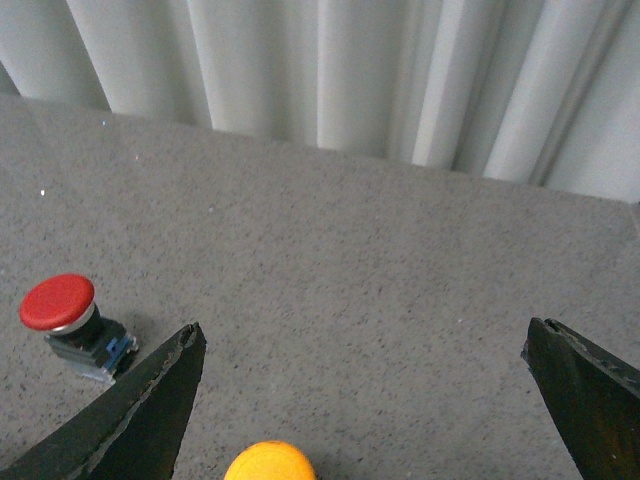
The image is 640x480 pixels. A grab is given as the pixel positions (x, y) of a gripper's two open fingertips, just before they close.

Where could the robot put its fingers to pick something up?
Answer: [[26, 359], [122, 296]]

